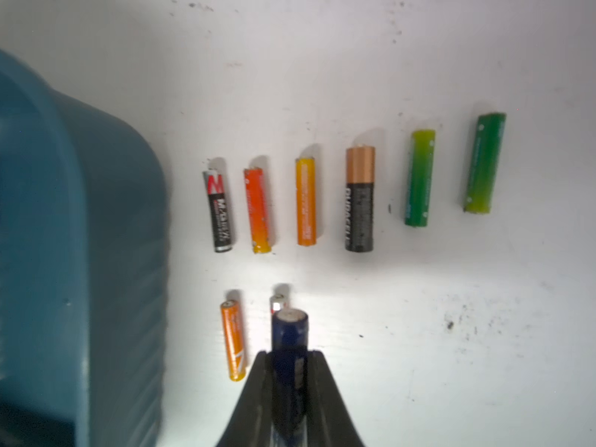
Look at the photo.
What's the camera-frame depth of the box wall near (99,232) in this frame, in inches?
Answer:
3.4 inches
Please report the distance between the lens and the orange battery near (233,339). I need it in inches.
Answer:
5.6 inches
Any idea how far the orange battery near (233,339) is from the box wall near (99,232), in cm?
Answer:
8.8 centimeters
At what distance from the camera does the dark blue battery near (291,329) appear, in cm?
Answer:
8.1 centimeters
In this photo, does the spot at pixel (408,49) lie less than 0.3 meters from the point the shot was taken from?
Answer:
yes
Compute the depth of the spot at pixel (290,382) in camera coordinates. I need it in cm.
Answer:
8.1 centimeters
